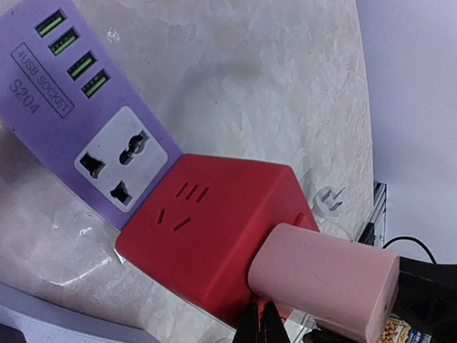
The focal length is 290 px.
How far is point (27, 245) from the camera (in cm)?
10.5
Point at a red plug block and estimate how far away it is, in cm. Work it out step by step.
Pixel: (195, 236)
Endpoints: (171, 289), (274, 163)
Size in pixels = sqrt((274 - 171)**2 + (289 - 163)**2) = 163 px
Real size ~ 5.7 cm
Depth = focal length * real size / size in pixels = 290 * 5.7 / 163 = 10.1 cm
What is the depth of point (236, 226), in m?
0.093
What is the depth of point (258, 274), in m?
0.088
